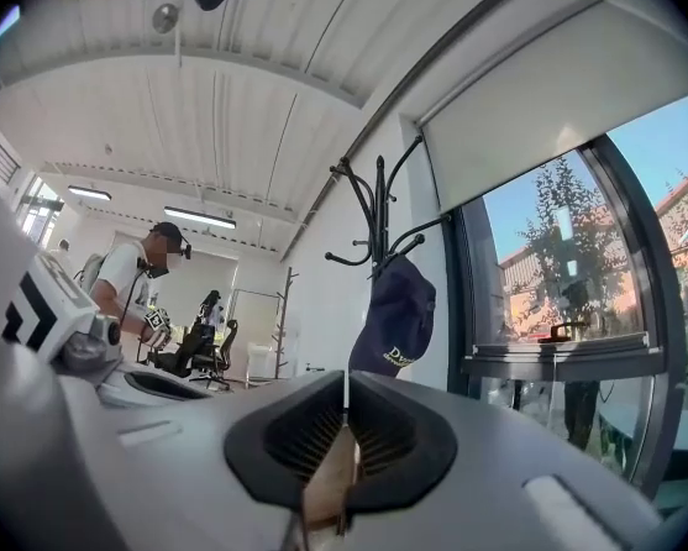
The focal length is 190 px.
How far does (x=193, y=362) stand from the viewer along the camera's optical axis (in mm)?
2003

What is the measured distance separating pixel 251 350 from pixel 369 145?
2740 mm

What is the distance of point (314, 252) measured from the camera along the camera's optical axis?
1.97m

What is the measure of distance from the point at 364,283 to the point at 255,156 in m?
1.89

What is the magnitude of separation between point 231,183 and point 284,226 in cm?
112.8

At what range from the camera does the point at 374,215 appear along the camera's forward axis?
482 millimetres

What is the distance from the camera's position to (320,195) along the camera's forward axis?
7.095 ft

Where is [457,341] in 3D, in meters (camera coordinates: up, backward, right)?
(-0.262, -0.650, 0.455)

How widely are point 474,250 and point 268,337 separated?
357.1 cm

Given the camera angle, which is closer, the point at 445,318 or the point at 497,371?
the point at 497,371

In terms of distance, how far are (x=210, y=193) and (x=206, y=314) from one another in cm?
168.3

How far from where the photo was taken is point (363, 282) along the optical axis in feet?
3.08

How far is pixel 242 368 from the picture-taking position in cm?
299.0

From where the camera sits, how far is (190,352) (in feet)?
6.08

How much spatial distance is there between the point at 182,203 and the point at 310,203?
2.11 metres

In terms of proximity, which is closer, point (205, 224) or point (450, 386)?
point (450, 386)

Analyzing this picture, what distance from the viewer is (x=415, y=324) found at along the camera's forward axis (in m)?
0.30

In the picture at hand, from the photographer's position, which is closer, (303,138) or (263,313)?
(303,138)

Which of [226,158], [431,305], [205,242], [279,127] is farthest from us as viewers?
[205,242]

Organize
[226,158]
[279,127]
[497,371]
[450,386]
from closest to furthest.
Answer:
[497,371] < [450,386] < [279,127] < [226,158]

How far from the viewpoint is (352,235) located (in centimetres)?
120.2

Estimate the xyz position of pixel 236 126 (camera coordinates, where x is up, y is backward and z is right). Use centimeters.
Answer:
(141.9, -135.7, -101.3)

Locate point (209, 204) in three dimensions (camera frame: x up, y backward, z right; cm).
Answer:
(101.5, -221.4, -189.2)
